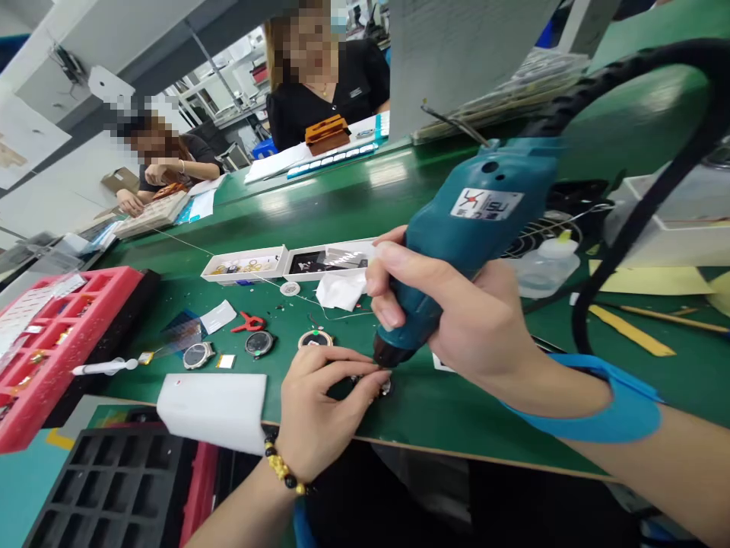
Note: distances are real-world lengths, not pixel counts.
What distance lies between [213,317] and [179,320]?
91 mm

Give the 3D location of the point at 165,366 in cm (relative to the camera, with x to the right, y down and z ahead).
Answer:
(-32.0, 20.9, 31.0)

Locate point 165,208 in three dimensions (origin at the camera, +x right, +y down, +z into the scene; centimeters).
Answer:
(-71.1, -32.6, 68.7)

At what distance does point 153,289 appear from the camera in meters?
0.418

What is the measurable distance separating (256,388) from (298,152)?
3.082 feet

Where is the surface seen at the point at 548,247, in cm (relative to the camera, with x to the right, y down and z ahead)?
(14.5, -3.0, 26.8)

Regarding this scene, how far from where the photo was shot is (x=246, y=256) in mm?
430

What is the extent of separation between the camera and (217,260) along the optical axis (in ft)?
1.385

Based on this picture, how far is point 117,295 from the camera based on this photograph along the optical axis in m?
0.304

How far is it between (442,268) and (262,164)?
985mm

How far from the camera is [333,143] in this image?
29.12 inches

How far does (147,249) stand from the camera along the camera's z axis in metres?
0.758

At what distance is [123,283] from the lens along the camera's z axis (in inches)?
12.49

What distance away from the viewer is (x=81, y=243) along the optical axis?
2.206ft

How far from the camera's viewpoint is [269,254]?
428mm
